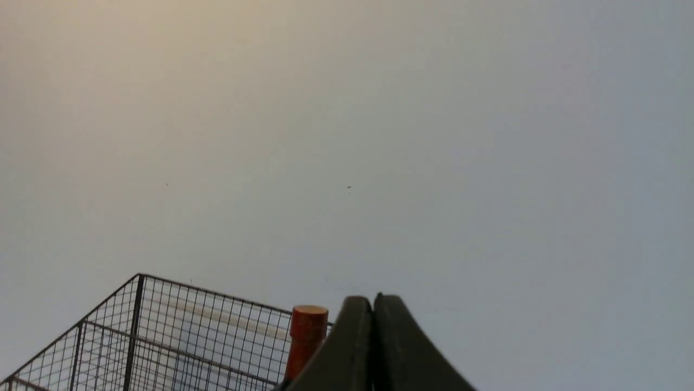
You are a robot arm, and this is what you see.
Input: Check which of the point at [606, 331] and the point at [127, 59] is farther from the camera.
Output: The point at [127, 59]
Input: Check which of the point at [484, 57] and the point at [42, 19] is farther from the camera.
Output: The point at [42, 19]
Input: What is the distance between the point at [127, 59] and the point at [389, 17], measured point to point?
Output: 13.5 in
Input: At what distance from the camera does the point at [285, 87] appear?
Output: 23.3 in
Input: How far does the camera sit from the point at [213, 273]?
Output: 24.8 in
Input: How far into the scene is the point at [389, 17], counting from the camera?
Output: 22.0 in
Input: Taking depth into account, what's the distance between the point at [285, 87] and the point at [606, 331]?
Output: 17.7 in
